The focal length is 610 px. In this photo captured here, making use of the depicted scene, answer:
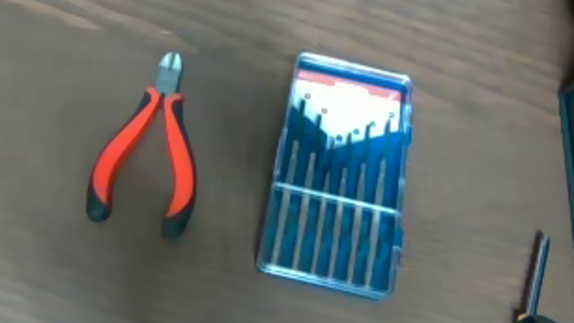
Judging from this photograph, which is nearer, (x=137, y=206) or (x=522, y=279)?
(x=137, y=206)

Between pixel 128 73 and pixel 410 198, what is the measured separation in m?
0.177

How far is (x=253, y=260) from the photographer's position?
1.054 ft

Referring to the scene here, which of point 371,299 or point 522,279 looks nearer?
point 371,299

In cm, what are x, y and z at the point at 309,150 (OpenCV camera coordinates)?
(1.1, -0.7, 34.4)

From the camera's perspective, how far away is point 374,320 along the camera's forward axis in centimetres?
32.3

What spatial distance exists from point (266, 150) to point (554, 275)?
17.0 cm

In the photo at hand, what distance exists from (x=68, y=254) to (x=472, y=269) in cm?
21.4

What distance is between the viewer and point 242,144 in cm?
34.6

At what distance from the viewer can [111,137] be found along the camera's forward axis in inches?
13.06

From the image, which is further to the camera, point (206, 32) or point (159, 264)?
point (206, 32)

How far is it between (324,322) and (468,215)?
0.104 metres

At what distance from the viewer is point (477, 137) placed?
377mm

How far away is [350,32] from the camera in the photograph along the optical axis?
15.35 inches

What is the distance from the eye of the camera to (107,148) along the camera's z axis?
0.320 meters

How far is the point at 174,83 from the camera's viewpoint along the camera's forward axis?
34.6 cm

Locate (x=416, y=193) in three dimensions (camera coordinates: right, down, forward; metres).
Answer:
(0.071, 0.017, 0.355)
